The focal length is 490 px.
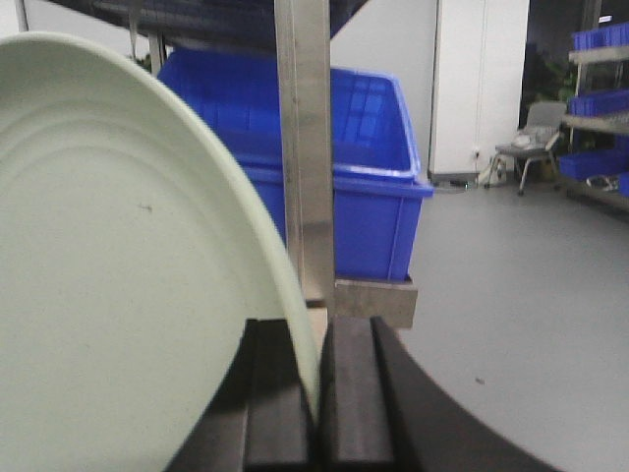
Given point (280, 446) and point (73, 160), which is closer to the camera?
point (280, 446)

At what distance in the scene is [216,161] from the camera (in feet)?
0.37

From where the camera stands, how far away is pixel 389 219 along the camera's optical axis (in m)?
0.71

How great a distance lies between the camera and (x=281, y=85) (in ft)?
1.90

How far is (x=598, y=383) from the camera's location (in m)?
1.71

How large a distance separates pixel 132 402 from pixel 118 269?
41mm

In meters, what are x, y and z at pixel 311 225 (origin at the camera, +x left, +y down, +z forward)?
(0.004, 0.008, 0.641)

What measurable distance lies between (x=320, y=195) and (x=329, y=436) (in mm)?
556

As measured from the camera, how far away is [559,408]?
1.59 m

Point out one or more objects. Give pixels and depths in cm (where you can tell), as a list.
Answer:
- rack post [306,147]: 60.9 cm
- green plate [119,276]: 15.3 cm
- blue bin [364,167]

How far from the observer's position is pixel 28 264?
16.4cm

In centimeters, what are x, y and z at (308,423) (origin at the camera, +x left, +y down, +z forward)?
(0.1, 3.3, 7.9)

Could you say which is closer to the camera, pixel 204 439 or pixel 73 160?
pixel 204 439

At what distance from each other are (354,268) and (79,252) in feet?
1.94

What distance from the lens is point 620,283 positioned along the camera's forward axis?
7.899 feet

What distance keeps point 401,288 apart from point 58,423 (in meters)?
0.59

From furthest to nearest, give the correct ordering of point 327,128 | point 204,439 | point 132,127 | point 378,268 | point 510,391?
1. point 510,391
2. point 378,268
3. point 327,128
4. point 132,127
5. point 204,439

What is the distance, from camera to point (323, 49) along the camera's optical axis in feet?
1.73
